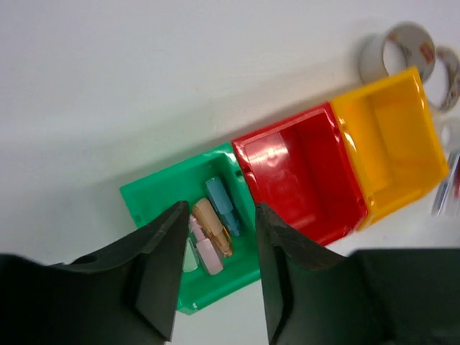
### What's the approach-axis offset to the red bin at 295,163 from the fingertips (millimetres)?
172 millimeters

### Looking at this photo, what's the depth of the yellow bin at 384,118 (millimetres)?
386 millimeters

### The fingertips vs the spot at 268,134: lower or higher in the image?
lower

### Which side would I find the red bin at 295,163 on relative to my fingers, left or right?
right

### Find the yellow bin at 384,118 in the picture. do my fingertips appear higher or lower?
lower

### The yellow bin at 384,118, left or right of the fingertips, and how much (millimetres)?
217 millimeters to the right

